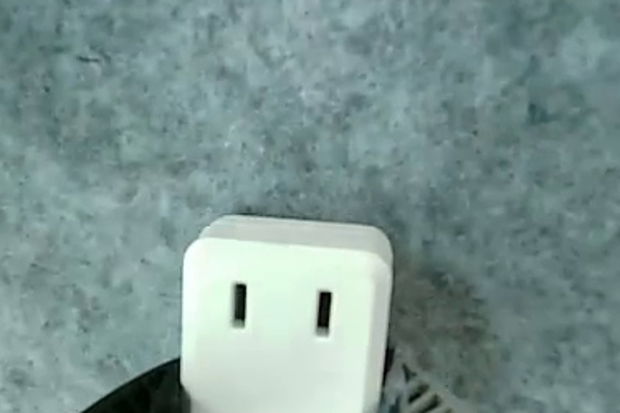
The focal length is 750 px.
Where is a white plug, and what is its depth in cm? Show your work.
Pixel: (286, 298)
Endpoints: (184, 385), (377, 398)
Span in the image = sqrt((377 - 184)^2 + (398 - 385)^2) = 193 px
Actual span ≈ 2.9 cm
Depth = focal length * actual span / span in the image = 750 * 2.9 / 193 = 11.3 cm
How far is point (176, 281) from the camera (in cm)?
12.5
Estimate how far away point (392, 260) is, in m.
0.118
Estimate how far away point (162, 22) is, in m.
0.112
